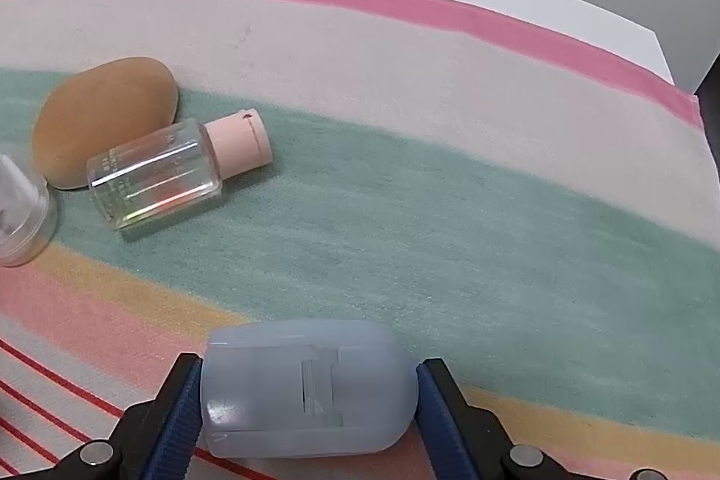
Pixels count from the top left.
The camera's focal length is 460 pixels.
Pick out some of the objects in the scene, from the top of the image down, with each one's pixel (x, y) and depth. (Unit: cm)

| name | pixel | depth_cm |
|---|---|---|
| brown egg-shaped object | [94, 110] | 16.0 |
| clear bottle pink cap | [240, 141] | 14.3 |

